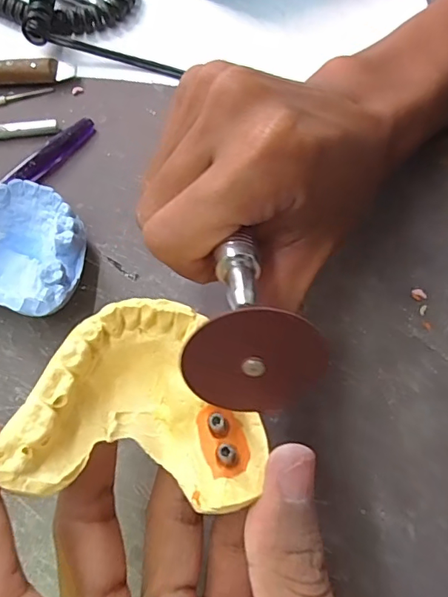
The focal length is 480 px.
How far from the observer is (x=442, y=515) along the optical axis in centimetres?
20.9

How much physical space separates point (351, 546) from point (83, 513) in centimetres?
10.5

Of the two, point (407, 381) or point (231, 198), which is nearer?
point (231, 198)

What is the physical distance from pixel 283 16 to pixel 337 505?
295 mm

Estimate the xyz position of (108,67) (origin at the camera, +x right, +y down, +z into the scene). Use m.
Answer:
(-0.074, -0.150, 0.286)

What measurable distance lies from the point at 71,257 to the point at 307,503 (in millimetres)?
138

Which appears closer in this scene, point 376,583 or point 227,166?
point 227,166

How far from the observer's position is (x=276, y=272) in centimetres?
16.7

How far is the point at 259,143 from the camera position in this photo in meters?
0.136

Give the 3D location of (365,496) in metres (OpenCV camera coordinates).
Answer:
(0.052, 0.073, 0.209)

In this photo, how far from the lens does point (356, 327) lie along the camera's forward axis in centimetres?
23.3

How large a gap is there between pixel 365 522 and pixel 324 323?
78 mm

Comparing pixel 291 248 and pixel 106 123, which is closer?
pixel 291 248

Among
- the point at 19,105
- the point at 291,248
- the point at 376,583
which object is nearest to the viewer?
the point at 291,248

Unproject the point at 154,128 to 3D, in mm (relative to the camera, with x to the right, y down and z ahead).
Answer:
(-40, -99, 263)

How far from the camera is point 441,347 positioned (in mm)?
233

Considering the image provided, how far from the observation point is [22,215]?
0.720 ft

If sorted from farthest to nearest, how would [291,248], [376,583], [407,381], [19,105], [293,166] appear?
[19,105] > [407,381] > [376,583] > [291,248] > [293,166]

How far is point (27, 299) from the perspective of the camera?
197 mm

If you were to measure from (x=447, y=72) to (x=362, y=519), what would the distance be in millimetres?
193

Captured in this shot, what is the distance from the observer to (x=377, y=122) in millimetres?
190

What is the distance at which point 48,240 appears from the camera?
0.216 m

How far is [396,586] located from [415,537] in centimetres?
1.8
